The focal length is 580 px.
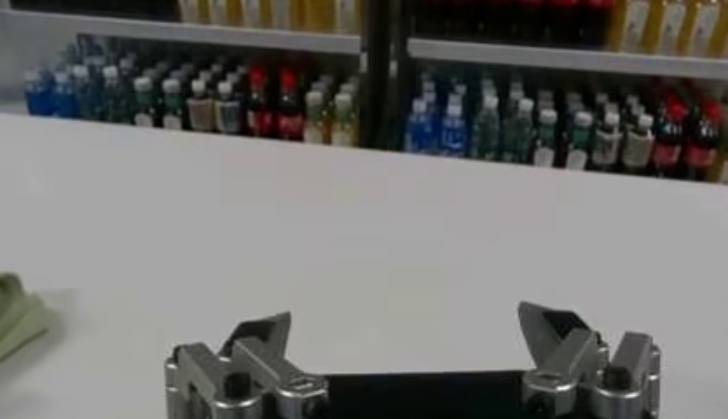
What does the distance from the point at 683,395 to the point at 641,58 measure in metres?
1.010

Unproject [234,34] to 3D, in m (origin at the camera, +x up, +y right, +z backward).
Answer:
(0.395, -0.290, -1.311)

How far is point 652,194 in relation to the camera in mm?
554

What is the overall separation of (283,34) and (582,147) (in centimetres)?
72.6

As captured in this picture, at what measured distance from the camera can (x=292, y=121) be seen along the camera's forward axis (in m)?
1.409

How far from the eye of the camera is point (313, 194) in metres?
0.545

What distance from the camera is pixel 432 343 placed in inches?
15.47

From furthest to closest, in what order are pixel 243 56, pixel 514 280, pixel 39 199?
pixel 243 56 > pixel 39 199 > pixel 514 280

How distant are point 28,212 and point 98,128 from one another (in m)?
0.163

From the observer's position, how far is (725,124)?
125.0cm

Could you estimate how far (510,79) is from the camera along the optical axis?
144.5 centimetres

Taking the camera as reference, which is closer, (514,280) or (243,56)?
(514,280)

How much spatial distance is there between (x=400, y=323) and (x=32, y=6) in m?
1.392

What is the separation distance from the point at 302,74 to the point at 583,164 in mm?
705

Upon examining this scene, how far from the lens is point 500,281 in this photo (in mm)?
446

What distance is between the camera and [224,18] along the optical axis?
132.4 cm

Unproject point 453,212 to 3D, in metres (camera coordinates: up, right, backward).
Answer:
(-0.002, 0.081, -0.523)

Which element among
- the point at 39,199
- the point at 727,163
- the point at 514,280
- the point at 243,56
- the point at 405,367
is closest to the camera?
the point at 405,367

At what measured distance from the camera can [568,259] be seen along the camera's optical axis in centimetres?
46.9

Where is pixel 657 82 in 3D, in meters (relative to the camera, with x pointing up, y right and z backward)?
(0.315, 0.732, -1.396)

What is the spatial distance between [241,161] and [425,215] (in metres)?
0.201

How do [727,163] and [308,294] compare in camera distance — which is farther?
[727,163]

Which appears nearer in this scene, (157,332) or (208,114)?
(157,332)
